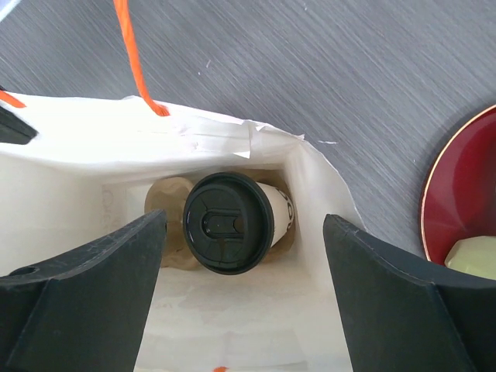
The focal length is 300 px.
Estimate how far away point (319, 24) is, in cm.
39.1
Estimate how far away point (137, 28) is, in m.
0.402
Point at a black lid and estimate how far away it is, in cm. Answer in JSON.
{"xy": [228, 220], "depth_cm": 25.6}
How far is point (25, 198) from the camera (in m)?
0.223
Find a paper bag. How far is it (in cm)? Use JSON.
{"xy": [78, 182], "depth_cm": 28.4}
